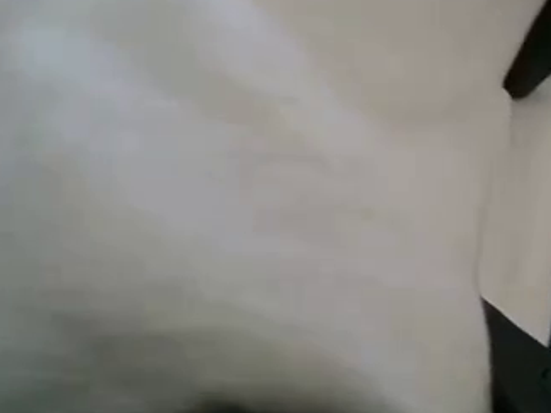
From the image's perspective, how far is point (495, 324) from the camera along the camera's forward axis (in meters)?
0.080

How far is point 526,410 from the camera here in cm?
5.6

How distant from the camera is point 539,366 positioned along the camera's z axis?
0.065 m

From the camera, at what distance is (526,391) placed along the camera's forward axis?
6.0 cm
